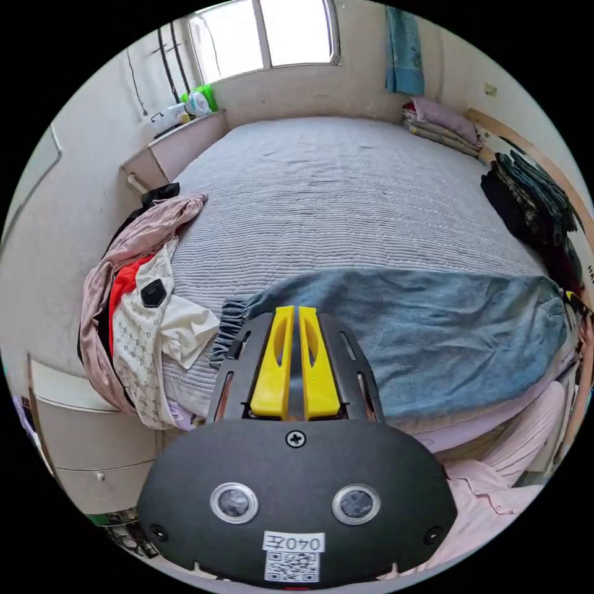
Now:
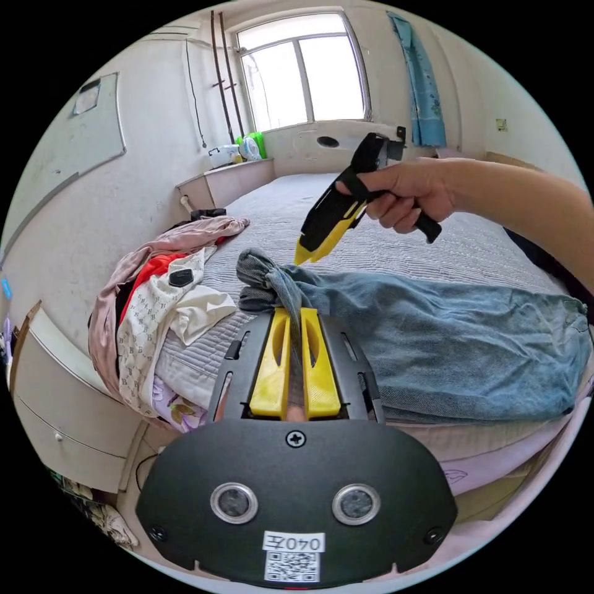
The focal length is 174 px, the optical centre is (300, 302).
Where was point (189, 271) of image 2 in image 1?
[159, 282]
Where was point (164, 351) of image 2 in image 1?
[167, 376]
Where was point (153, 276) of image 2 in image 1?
[125, 296]
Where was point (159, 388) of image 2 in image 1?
[176, 409]
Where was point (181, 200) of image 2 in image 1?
[128, 179]
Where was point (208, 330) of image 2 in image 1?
[202, 351]
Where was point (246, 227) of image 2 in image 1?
[205, 203]
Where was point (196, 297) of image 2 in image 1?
[177, 316]
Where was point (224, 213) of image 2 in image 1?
[177, 188]
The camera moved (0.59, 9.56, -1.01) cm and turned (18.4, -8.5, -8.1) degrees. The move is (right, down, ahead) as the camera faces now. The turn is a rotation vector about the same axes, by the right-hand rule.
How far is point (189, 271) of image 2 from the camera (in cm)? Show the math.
Same point in image 1: (159, 282)
Lens distortion: too large to triangulate
Depth by eye ≈ 36.0 cm
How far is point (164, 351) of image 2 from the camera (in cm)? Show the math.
Same point in image 1: (167, 376)
Lens distortion: too large to triangulate
Depth by eye ≈ 25.0 cm
